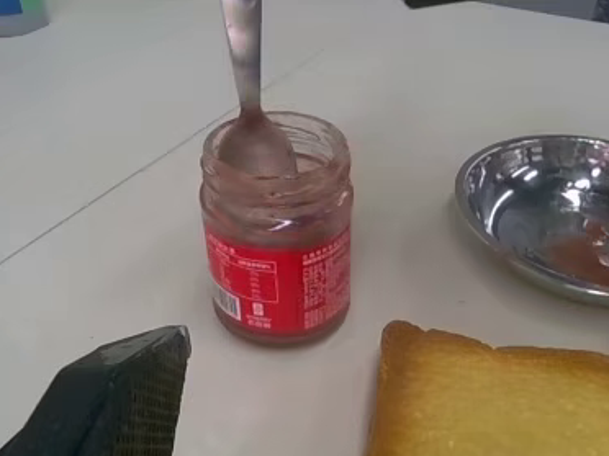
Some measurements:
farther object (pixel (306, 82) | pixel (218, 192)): Pixel (306, 82)
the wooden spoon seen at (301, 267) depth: No wooden spoon in view
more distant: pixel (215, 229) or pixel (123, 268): Pixel (123, 268)
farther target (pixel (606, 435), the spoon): The spoon
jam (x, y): (277, 231)
